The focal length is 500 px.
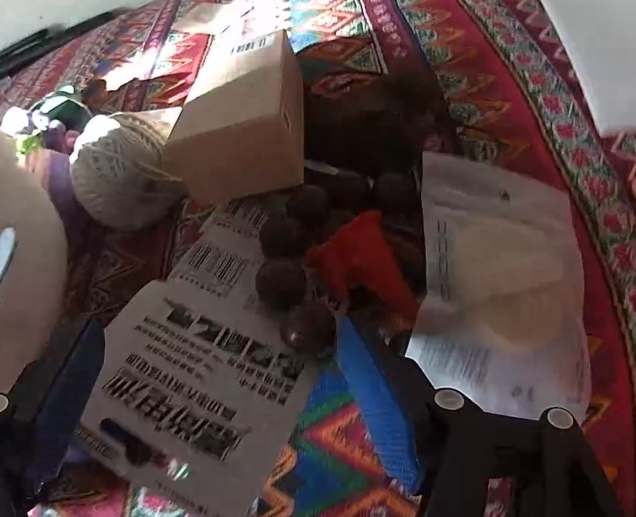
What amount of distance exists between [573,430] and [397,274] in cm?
11.4

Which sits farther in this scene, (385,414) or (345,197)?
(345,197)

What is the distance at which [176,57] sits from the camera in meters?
0.340

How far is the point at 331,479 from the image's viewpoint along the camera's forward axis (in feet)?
0.483

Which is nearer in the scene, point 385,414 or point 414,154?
point 385,414

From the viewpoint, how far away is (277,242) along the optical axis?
19.7 centimetres

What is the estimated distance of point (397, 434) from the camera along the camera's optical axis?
0.239 ft

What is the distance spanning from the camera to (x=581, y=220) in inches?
6.75

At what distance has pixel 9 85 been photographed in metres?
0.457

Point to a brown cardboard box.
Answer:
(250, 127)

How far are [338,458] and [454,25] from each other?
0.257m

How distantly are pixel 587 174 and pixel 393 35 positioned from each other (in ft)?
0.515

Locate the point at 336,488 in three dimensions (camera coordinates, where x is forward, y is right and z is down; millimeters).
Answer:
(145, 9, 79)

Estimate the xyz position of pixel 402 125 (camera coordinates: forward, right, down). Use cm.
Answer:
(22.7, 4.5, -6.6)

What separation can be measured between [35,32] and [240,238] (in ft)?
2.099

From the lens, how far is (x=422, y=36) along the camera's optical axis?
0.263 metres

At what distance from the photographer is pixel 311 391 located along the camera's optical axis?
0.167 m

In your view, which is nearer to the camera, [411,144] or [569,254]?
[569,254]
